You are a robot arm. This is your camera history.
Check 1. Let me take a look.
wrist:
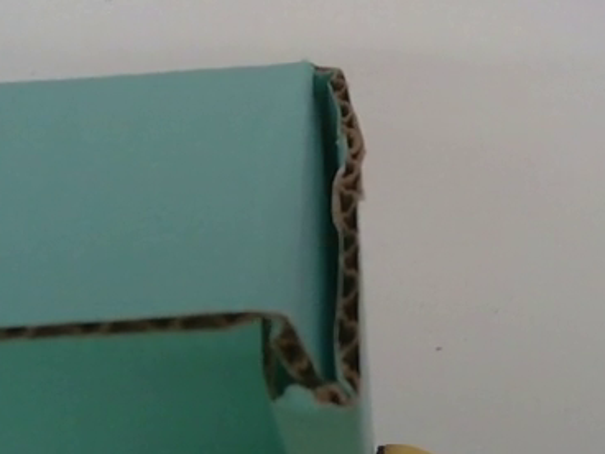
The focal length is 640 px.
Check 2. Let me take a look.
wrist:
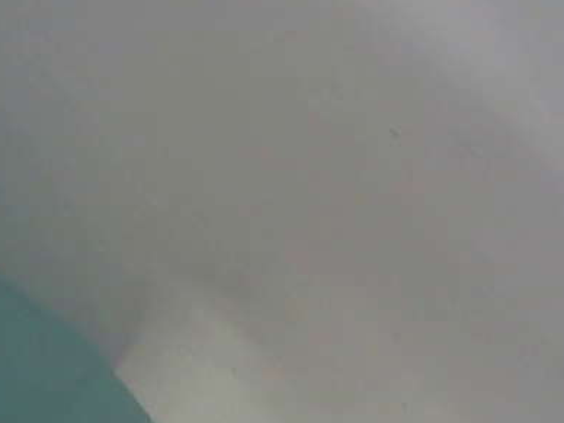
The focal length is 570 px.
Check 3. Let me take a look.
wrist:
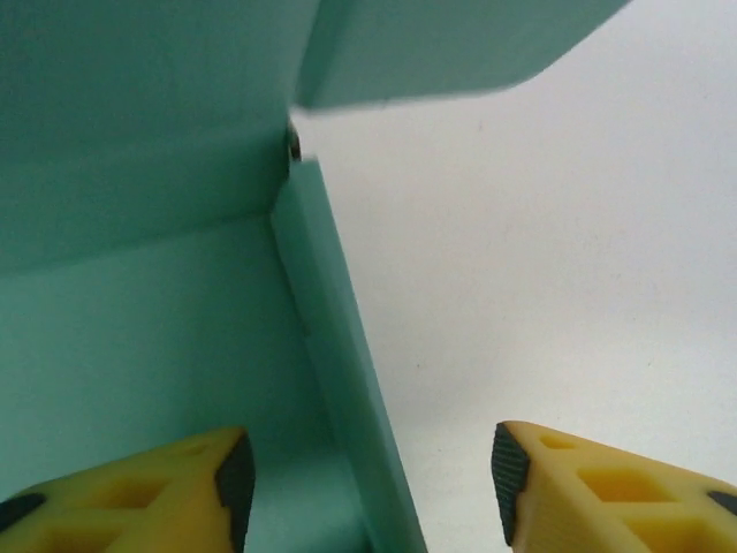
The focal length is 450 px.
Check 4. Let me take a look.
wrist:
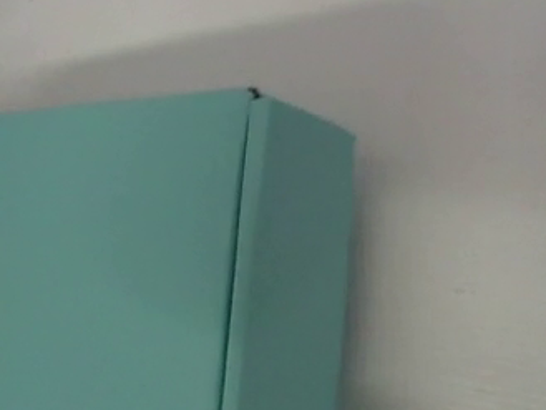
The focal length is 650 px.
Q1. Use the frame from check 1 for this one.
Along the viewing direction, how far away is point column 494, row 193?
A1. 0.275 m

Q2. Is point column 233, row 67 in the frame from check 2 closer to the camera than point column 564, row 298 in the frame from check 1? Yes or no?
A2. yes

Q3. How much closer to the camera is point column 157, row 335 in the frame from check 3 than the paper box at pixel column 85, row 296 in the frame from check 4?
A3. 0.068 m

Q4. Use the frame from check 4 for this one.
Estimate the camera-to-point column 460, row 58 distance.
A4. 0.184 m

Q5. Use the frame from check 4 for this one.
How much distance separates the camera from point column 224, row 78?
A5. 0.226 m

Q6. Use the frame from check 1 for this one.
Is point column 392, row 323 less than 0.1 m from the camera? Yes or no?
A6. no

